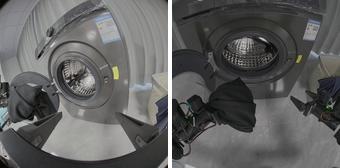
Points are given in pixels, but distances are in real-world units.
Q1. Compute the norm of the vector from point x=98, y=39 to point x=97, y=98.
A1. 11.8 inches

Q2. How far off is point x=129, y=110 from whoever took this picture?
A2. The depth is 18.1 inches.

Q3. Depth to point x=98, y=39, please.
A3. Its depth is about 6.9 inches.

Q4. For this photo, is point x=58, y=86 or point x=97, y=98 closer to the camera?
A4. Pretty sure it's point x=97, y=98.

Q5. What's the difference between how far point x=88, y=82 is and how far point x=80, y=46 is from the camera?
A5. About 17.1 inches further away.

Q6. If you measured straight from point x=88, y=82 to point x=113, y=68 with a ruler, what would you get?
A6. Best guess: 18.0 inches.

Q7. From this vantage point, how far off is point x=113, y=68?
A7. Roughly 8.2 inches from the viewpoint.

